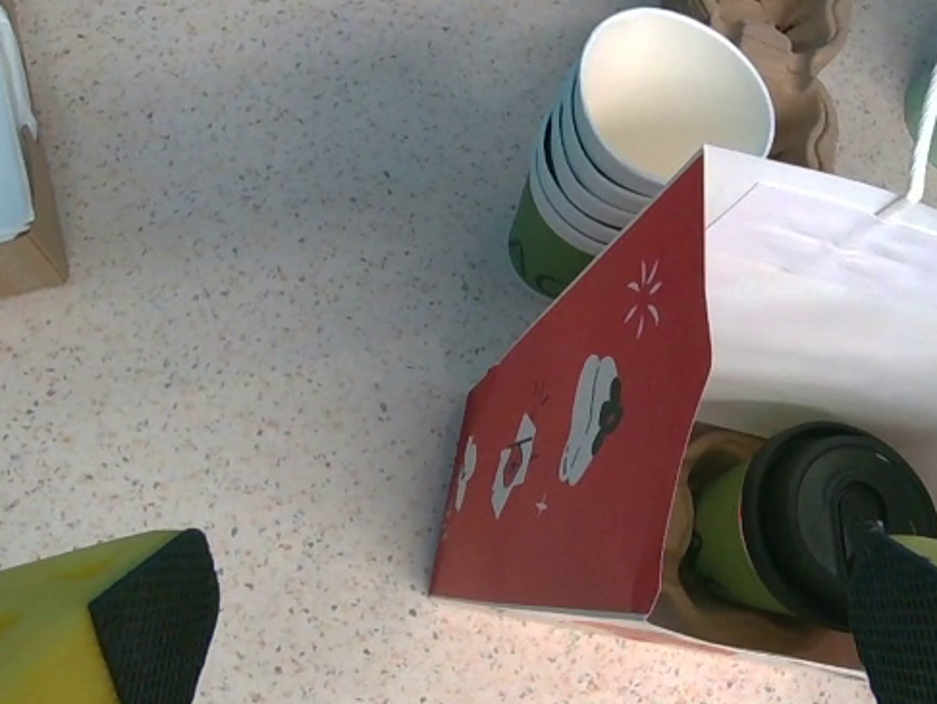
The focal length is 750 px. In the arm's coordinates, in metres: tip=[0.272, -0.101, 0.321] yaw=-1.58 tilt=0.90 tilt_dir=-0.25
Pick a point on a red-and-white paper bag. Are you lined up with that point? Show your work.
Red-and-white paper bag: pixel (581, 394)
Where the gripper would land if lowered vertically: (359, 594)
Gap right in the picture ≈ 0.048 m
Gap up in the picture ≈ 0.055 m
Picture right, in the arm's axes = (cos(yaw), sin(yaw)) = (cos(-1.58), sin(-1.58)) = (-0.009, -1.000)
Picture up, in the arm's axes = (-sin(yaw), cos(yaw)) = (1.000, -0.009)
Move = gap right × picture right + gap up × picture up = 0.048 × (-0.009, -1.000) + 0.055 × (1.000, -0.009) = (0.055, -0.048) m
Goal = tip + move = (0.272, -0.101) + (0.055, -0.048) = (0.327, -0.149) m
Distance to move = √(0.055² + (-0.048)²) = 0.073 m
Lined up (within 0.02 m)? 0.073 ≥ 0.02, so no
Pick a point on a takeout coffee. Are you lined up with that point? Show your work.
Takeout coffee: pixel (841, 519)
Where the gripper would land if lowered vertically: (359, 594)
Gap right in the picture ≈ 0.184 m
Gap up in the picture ≈ 0.029 m
Picture right, in the arm's axes = (cos(yaw), sin(yaw)) = (cos(-1.58), sin(-1.58)) = (-0.009, -1.000)
Picture up, in the arm's axes = (-sin(yaw), cos(yaw)) = (1.000, -0.009)
Move = gap right × picture right + gap up × picture up = 0.184 × (-0.009, -1.000) + 0.029 × (1.000, -0.009) = (0.027, -0.184) m
Goal = tip + move = (0.272, -0.101) + (0.027, -0.184) = (0.299, -0.285) m
Distance to move = √(0.027² + (-0.184)²) = 0.186 m
Lined up (within 0.02 m)? 0.186 ≥ 0.02, so no
